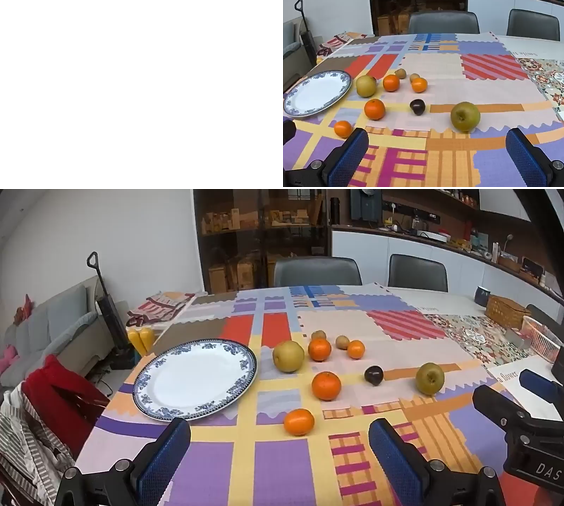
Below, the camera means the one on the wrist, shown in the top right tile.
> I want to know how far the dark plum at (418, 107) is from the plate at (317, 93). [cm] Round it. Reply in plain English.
Between the dark plum at (418, 107) and the plate at (317, 93), the distance is 29 centimetres.
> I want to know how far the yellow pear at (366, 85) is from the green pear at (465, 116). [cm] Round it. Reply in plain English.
Between the yellow pear at (366, 85) and the green pear at (465, 116), the distance is 22 centimetres.
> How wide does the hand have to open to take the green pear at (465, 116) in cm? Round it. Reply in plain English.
Width-wise, the green pear at (465, 116) comes in at 5 centimetres.
